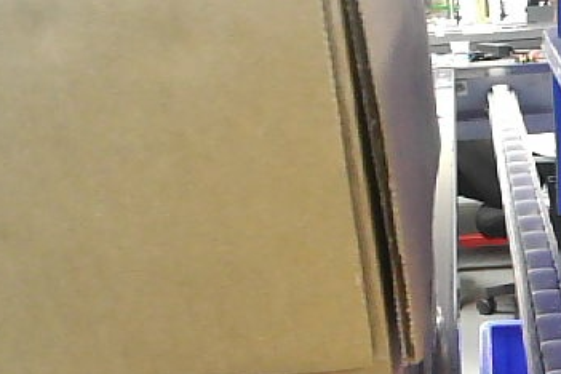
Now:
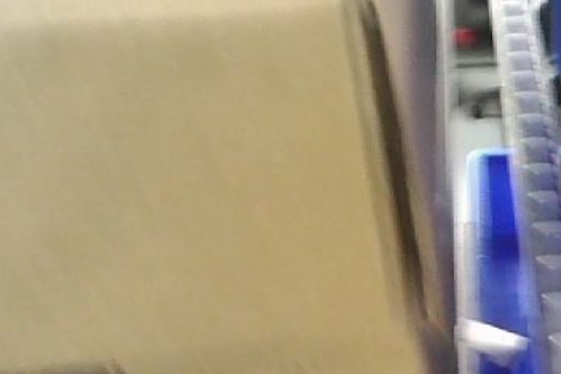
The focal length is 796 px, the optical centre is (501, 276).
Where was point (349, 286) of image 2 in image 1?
[326, 301]
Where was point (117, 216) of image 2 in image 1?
[82, 214]
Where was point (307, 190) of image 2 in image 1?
[283, 179]
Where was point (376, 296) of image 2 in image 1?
[355, 314]
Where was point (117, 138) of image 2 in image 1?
[89, 119]
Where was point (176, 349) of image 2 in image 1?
out of view
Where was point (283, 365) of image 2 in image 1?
out of view
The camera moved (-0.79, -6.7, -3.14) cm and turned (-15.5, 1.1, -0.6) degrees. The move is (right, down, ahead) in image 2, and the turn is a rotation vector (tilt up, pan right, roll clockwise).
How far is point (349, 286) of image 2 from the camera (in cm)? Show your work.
Same point in image 1: (326, 301)
Lens distortion: small
Corrected for the turn = (326, 301) rotated by (15.5, -1.1, 0.6) degrees = (305, 80)
Parallax in y = 80 - 286 = -206 px
Pixels from centre = 80 - 276 = -196 px
Depth = (focal length * move down - pixels from centre * move ahead) / parallax = (796 * (-6.7) - (-196) * (-3.14)) / (-206) = (-5333.2 - 615.44) / (-206) = -5948.64 / (-206) = 28.9 cm
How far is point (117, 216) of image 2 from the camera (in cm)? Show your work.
Same point in image 1: (82, 214)
Lens distortion: small
Corrected for the turn = (82, 214) rotated by (15.5, -1.1, 0.6) degrees = (37, -20)
Parallax in y = -20 - 216 = -236 px
Pixels from centre = -20 - 276 = -296 px
Depth = (focal length * move down - pixels from centre * move ahead) / parallax = (796 * (-6.7) - (-296) * (-3.14)) / (-236) = (-5333.2 - 929.44) / (-236) = -6262.64 / (-236) = 26.5 cm
